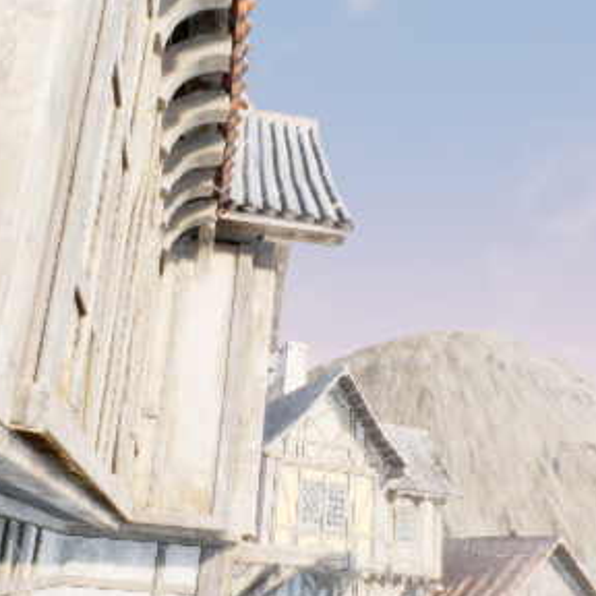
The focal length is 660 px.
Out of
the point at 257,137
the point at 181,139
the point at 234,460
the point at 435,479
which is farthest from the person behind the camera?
the point at 435,479

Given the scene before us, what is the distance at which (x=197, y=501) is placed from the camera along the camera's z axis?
5.81 m

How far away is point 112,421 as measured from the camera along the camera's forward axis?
12.0ft

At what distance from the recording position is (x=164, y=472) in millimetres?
5860

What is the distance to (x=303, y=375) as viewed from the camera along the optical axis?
25709mm

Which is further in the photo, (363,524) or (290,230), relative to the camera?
(363,524)

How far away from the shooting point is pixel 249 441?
244 inches

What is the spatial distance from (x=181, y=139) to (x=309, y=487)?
1591cm

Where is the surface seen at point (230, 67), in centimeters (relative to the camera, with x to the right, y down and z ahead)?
(-47, -153, 468)

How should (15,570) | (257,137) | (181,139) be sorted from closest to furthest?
1. (15,570)
2. (181,139)
3. (257,137)

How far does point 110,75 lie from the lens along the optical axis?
2.35 metres

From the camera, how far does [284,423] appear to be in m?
20.8

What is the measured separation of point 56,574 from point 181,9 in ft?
15.8

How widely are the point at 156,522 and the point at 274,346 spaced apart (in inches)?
223

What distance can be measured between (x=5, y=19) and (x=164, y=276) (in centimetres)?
475

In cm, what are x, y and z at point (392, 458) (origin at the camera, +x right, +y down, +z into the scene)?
(294, 520, 2080)

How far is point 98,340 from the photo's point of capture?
8.82ft

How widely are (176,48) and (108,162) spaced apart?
1.96 metres

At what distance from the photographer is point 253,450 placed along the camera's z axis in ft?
20.3

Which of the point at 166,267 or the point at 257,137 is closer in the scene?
the point at 166,267

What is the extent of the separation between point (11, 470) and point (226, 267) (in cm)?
477

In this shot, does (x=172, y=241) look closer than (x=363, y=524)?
Yes

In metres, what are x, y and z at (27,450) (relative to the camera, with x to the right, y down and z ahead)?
(-0.87, 0.49, 2.02)
